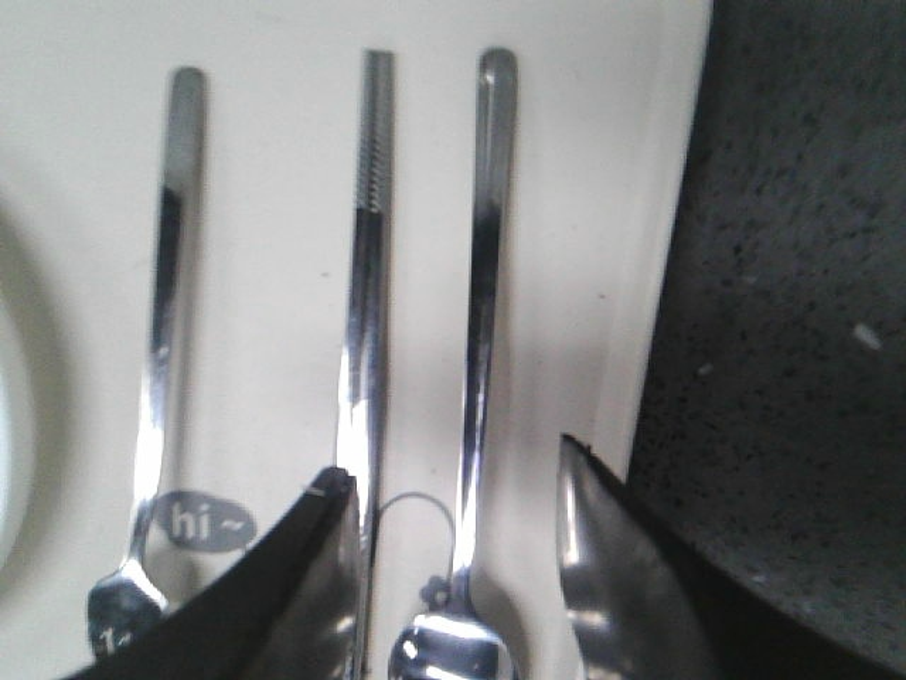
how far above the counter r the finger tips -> The tips are 6.9 cm up.
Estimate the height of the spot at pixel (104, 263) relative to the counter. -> Its height is 0.0 cm.
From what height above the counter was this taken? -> The camera is at 18.2 cm.
